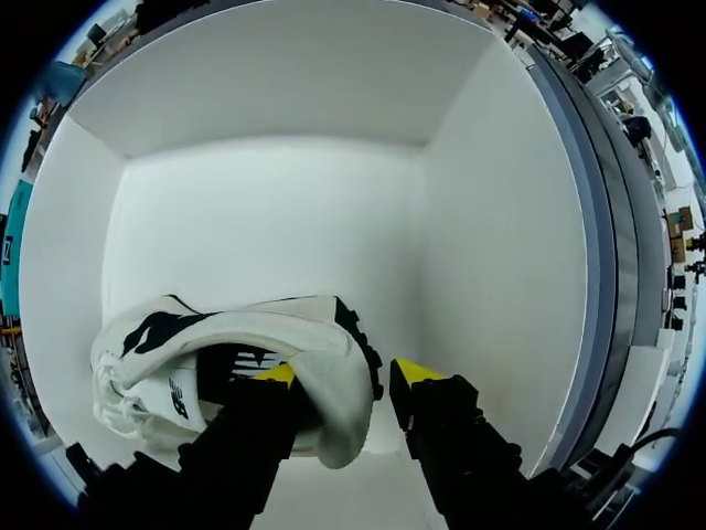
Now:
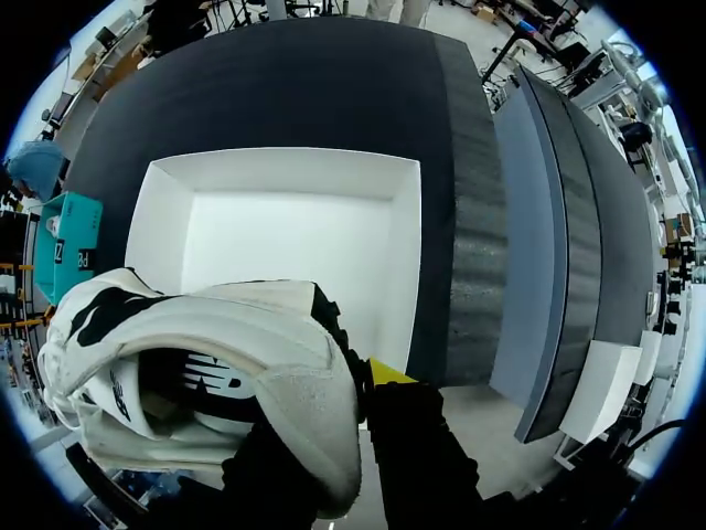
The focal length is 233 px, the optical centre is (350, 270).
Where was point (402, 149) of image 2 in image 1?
hidden
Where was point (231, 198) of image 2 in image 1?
[165, 157]
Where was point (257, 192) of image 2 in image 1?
[201, 143]
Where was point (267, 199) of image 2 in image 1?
[213, 150]
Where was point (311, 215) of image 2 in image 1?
[283, 168]
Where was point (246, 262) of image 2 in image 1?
[173, 256]
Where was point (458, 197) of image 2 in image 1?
hidden
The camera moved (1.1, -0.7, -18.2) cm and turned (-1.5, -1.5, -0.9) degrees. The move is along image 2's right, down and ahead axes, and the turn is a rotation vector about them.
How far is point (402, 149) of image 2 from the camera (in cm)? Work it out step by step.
Same point in image 1: hidden, so can't triangulate
Depth ≈ 37.9 cm
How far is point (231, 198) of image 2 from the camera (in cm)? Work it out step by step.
Same point in image 1: (165, 157)
Lens distortion: too large to triangulate
Depth ≈ 36.0 cm
